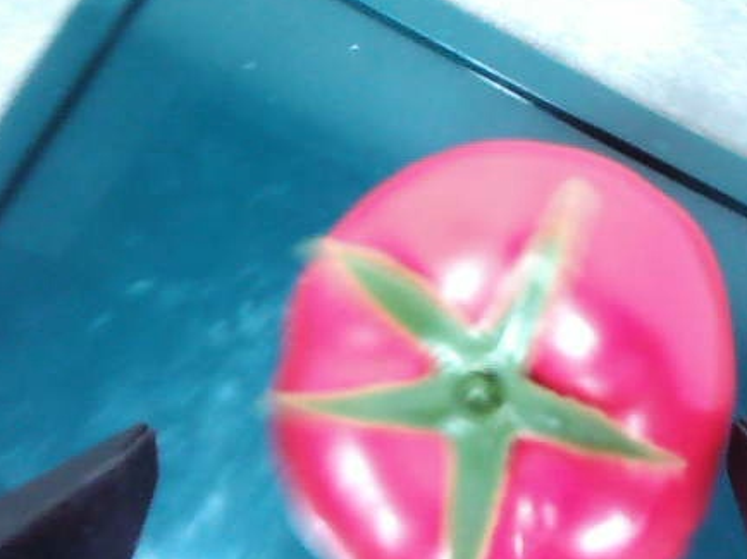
Right now, the tomato at 506,386 is 2.6 cm from the gripper tips.
